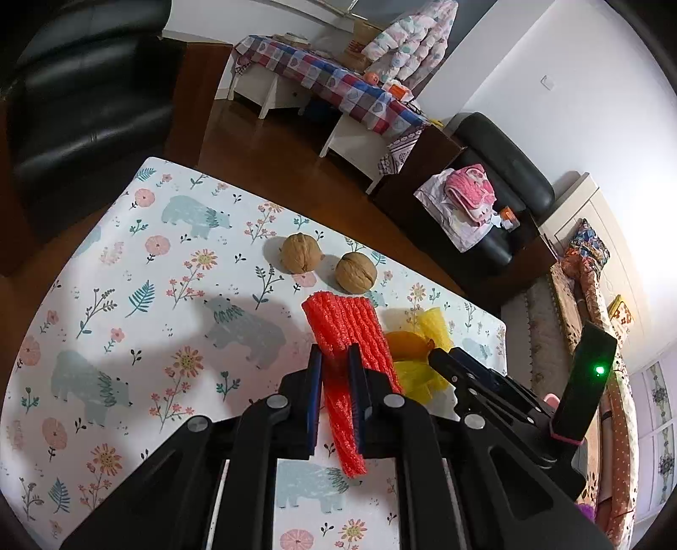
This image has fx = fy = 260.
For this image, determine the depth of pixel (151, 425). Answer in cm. 11.2
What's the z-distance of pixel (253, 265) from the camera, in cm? 21.0
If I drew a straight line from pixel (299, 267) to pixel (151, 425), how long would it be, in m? 0.164
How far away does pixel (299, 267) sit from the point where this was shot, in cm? 21.2
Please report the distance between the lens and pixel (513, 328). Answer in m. 1.035
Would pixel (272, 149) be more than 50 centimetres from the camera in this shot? yes
